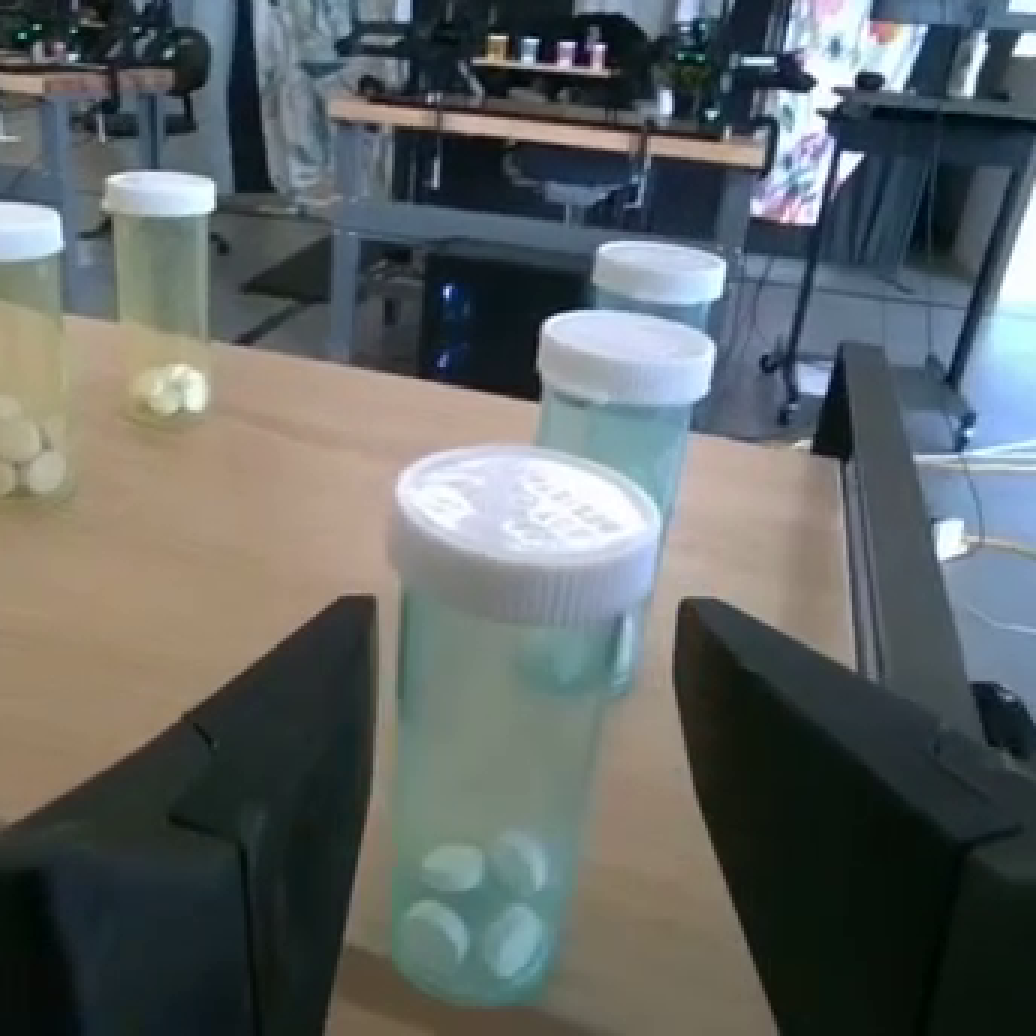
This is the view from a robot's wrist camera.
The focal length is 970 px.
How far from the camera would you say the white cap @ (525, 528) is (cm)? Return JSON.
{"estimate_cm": 9.3}
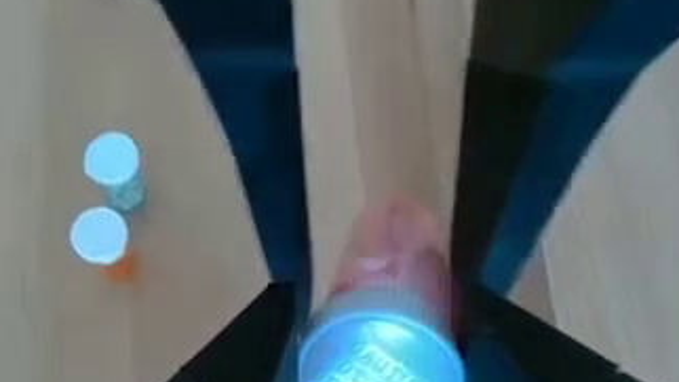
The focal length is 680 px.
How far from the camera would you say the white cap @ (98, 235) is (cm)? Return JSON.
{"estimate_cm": 32.9}
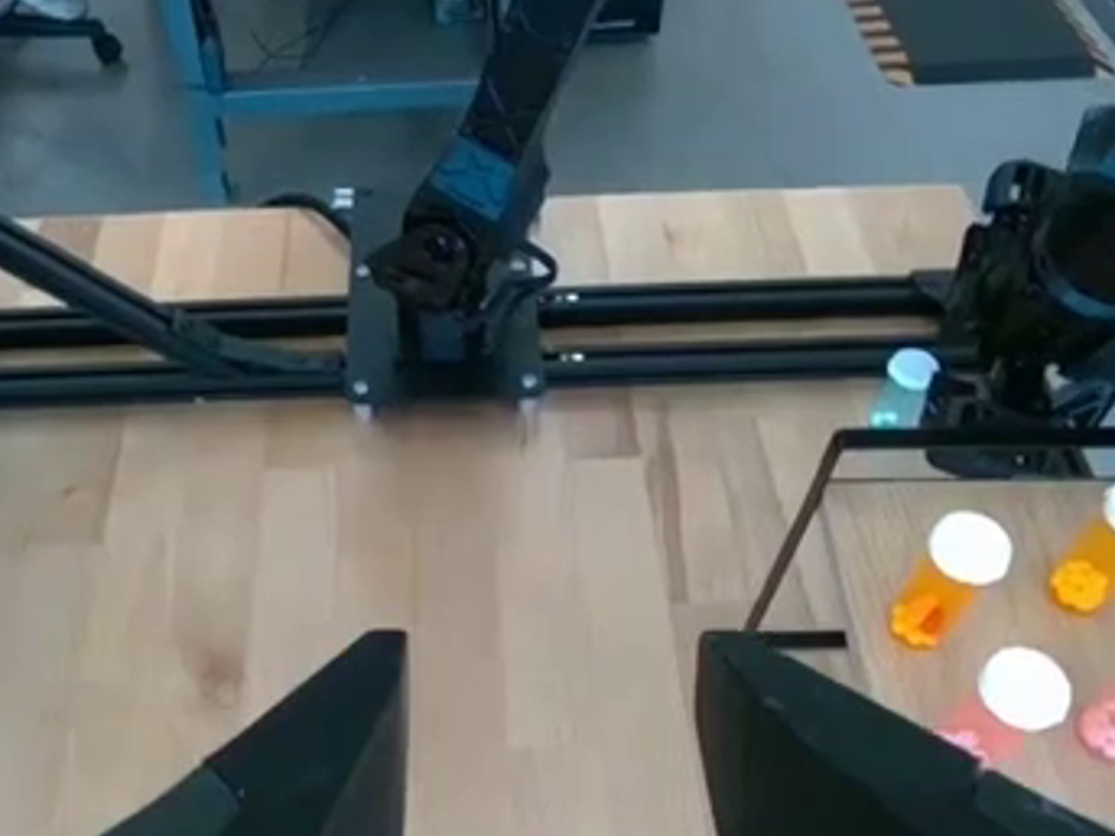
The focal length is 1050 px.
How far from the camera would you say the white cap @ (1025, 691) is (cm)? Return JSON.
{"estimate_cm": 34.1}
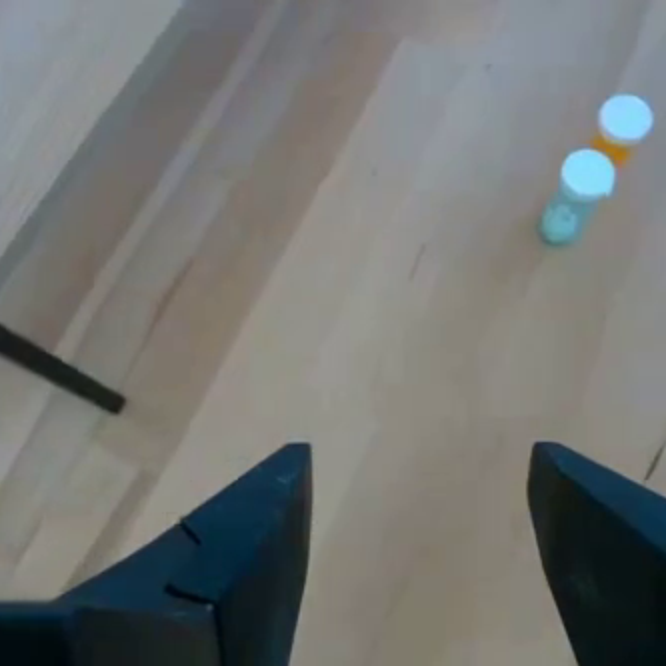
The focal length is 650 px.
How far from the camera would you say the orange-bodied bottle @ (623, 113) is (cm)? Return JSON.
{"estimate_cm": 34.0}
